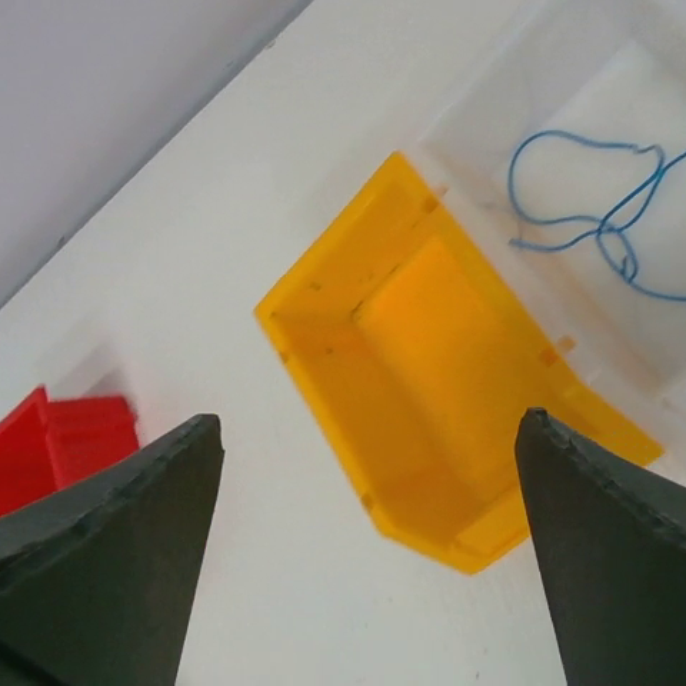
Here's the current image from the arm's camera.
(1) Is the yellow bin located at x=420, y=358 beyond where the jaws end up after a 7.2 inches advance along their pointing direction?
Solution: no
(2) Does the yellow bin located at x=420, y=358 appear on the right-hand side relative to the gripper?
Solution: yes
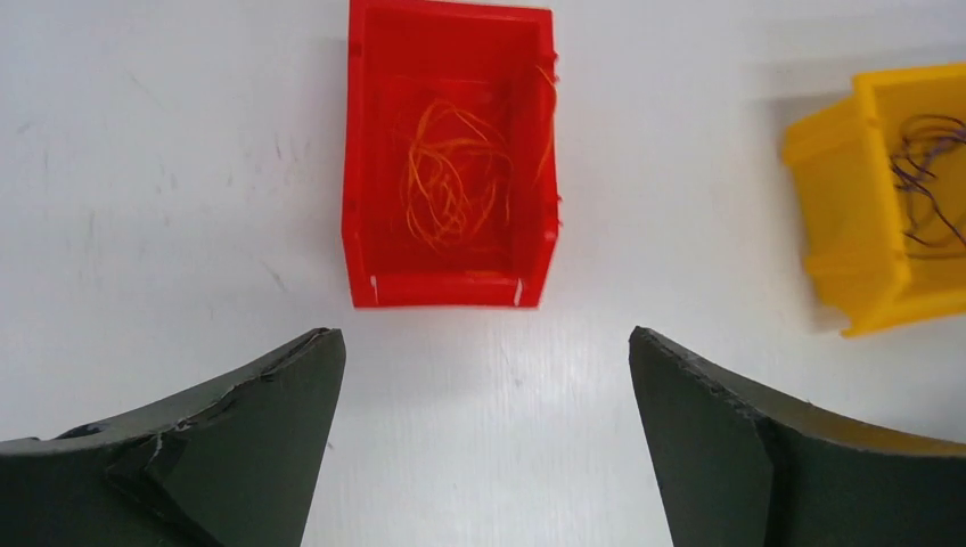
(3) Is the yellow bin located at x=890, y=290 beyond where the jaws end up after a 9 inches advance along their pointing direction?
Solution: no
(4) Does the yellow bin located at x=890, y=290 appear on the right-hand side relative to the gripper?
Solution: yes
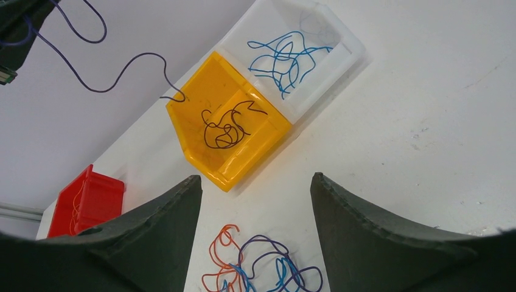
(5) Is the red bin located at x=88, y=205 beyond where the jaws end up after a 2 inches advance along their pointing direction?
Solution: yes
(6) Does the red bin located at x=88, y=205 appear on the right-hand side relative to the gripper?
Solution: no
